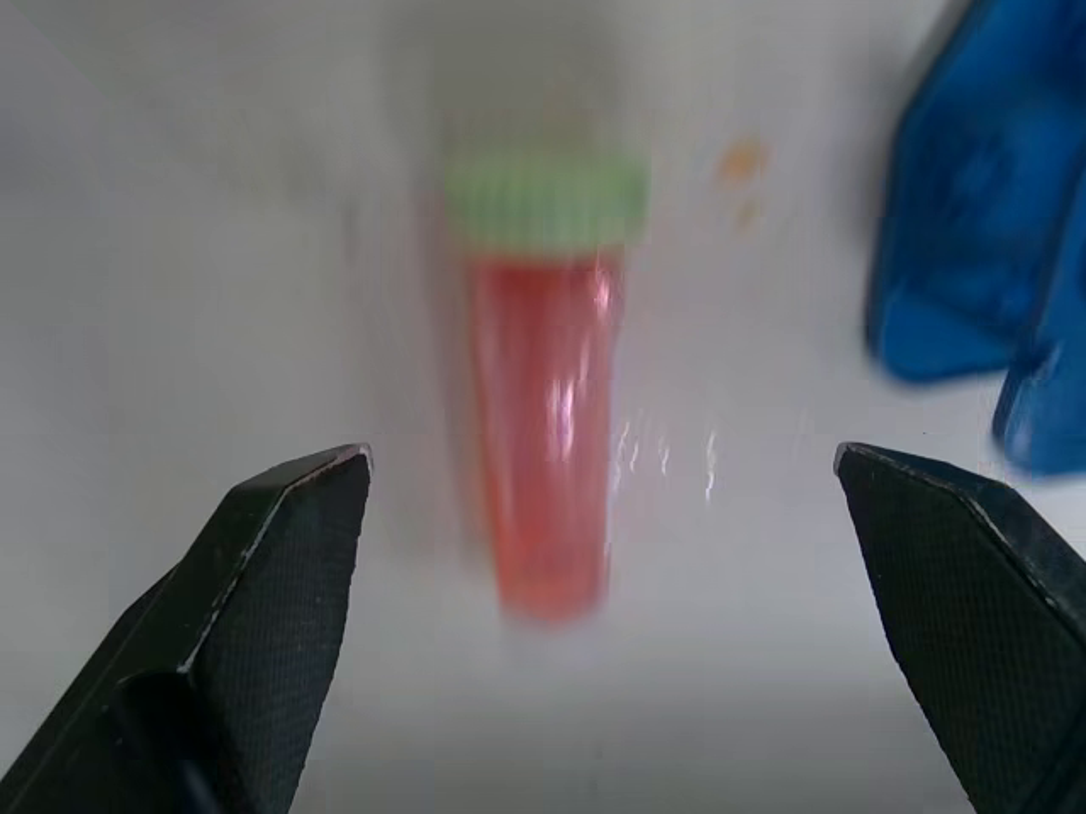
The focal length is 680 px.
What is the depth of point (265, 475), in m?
0.08
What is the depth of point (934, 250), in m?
0.14
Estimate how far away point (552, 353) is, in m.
0.13
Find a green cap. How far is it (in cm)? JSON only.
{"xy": [537, 204], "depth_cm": 11.9}
